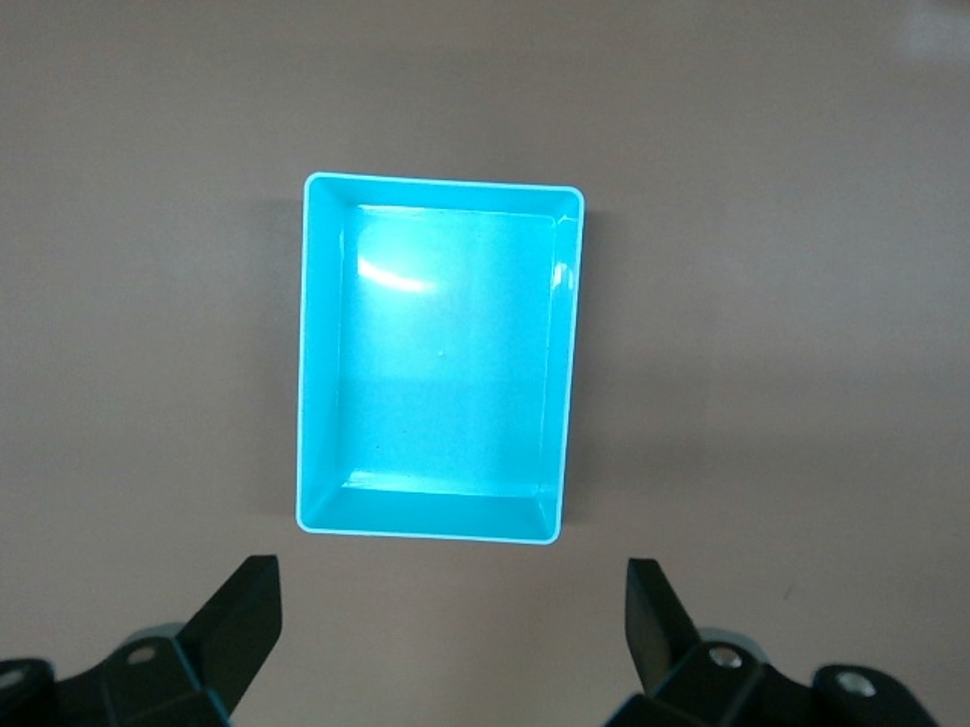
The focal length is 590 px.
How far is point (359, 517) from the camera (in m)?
0.565
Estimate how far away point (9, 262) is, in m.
0.598
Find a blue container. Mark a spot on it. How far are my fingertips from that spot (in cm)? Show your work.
Where the fingertips would meet: pixel (452, 591), depth ≈ 16.4 cm
Blue container: pixel (443, 283), depth ≈ 61.1 cm
Forward = object depth − fingertip depth = 61.1 − 16.4 = 44.7 cm
Right of the fingertips ≈ -3.8 cm
Down from the fingertips ≈ -15.2 cm
Straight-line distance = √(forward² + right² + down²) = √(44.7² + (-3.8)² + (-15.2)²) = 47.4 cm
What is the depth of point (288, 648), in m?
0.650
